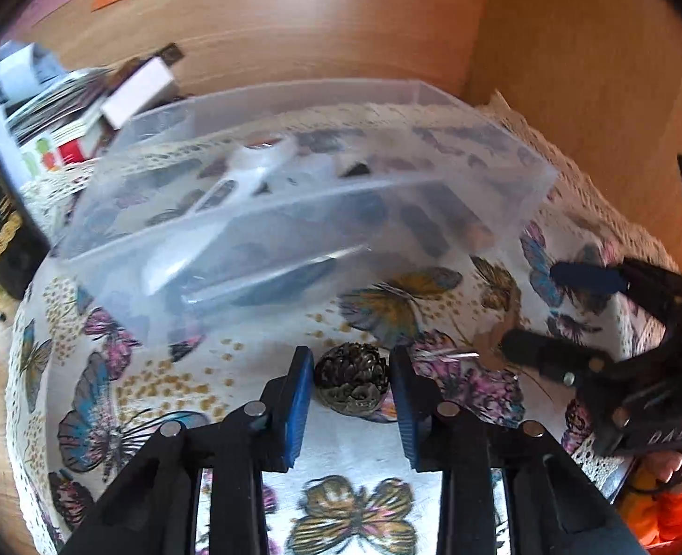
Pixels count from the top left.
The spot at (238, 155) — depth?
0.176m.
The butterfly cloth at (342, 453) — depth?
0.105m.
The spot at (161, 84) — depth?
0.179m.
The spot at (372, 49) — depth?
0.293m.
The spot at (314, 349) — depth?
0.133m.
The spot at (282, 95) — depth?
0.197m.
